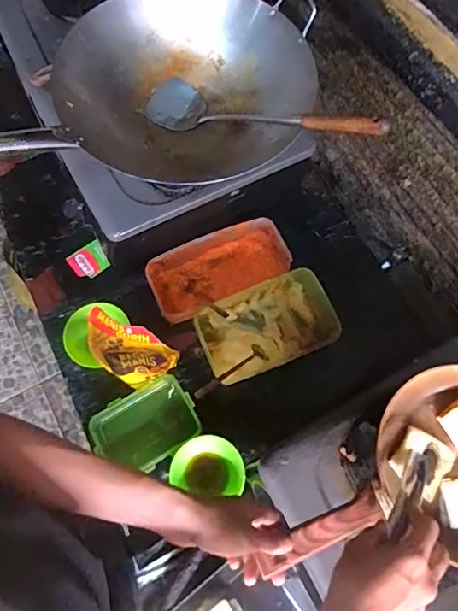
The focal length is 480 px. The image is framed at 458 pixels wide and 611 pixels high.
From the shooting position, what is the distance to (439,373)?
62.5 centimetres

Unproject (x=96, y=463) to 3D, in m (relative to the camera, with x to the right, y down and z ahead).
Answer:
(-0.128, 0.151, 0.469)

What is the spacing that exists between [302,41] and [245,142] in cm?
17.6

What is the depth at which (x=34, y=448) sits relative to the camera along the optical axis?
446mm

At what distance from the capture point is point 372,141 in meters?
0.881

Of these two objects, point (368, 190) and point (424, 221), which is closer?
point (424, 221)

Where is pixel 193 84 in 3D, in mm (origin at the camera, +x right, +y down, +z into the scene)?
(-62, -387, 803)

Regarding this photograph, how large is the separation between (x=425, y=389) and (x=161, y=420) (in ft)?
1.412

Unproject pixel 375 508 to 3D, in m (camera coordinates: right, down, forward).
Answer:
(0.168, 0.232, 0.572)

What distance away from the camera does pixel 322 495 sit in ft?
2.145

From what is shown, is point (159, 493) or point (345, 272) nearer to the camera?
point (159, 493)

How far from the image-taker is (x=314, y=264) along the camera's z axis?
3.278 ft

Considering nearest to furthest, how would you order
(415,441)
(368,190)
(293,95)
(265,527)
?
(265,527)
(415,441)
(293,95)
(368,190)

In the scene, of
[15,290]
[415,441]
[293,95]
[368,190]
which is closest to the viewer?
[415,441]

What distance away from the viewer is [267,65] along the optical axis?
0.770 meters

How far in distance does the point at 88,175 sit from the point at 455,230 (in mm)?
610

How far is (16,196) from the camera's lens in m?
0.952

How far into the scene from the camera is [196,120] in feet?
2.587

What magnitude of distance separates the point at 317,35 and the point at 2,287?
3.945 ft

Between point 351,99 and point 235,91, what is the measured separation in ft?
0.755

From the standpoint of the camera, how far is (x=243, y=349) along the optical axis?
0.858 m

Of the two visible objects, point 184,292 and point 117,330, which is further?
point 184,292

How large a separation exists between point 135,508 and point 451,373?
42.2 cm
